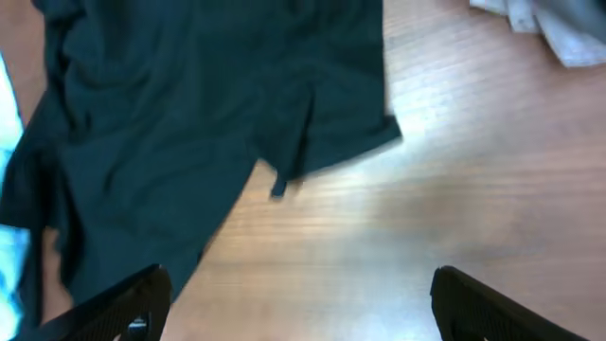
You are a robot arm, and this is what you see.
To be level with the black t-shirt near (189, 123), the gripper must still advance 10 inches.
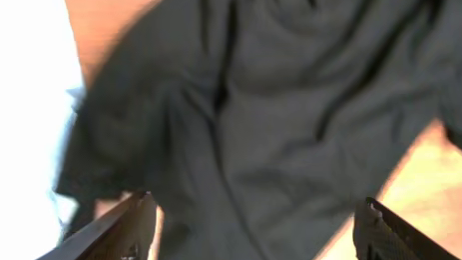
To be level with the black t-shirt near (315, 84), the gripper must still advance 10 inches.
